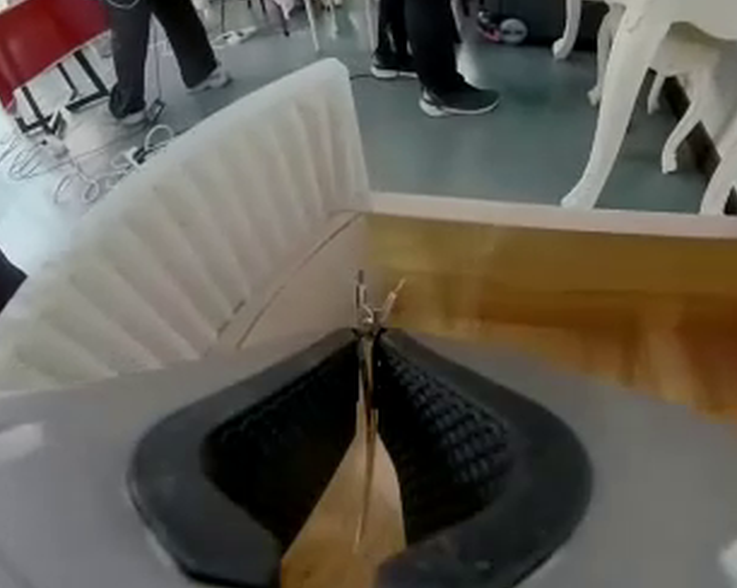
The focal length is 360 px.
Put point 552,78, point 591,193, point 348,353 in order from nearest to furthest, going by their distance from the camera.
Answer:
point 348,353 < point 591,193 < point 552,78

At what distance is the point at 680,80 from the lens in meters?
0.986

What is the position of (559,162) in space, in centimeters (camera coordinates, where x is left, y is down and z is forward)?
(-63.1, -39.3, 104.2)

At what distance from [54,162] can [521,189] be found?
2303mm

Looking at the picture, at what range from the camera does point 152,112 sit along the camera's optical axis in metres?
1.616

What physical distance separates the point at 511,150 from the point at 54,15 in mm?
2063

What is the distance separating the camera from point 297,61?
167.3 cm

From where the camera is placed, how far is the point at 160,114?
161.9cm

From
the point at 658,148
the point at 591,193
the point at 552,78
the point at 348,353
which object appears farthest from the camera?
the point at 552,78

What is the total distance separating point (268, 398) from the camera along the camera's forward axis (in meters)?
0.083

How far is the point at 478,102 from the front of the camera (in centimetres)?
118.7

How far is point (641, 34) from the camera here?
0.434 m

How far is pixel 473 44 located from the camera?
1486mm

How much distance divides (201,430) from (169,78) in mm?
2531

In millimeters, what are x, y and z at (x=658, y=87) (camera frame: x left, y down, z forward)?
(-1148, -704, 1014)

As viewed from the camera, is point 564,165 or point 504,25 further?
point 504,25

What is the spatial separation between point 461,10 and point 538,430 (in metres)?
2.410

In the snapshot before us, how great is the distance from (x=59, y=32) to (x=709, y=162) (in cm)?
262.8

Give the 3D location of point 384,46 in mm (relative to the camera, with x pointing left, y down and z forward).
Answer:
(-68, -1101, 1379)

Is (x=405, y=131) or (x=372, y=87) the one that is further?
(x=372, y=87)

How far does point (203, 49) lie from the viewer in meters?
1.505

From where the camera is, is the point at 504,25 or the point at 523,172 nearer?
the point at 523,172

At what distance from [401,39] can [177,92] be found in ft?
4.363
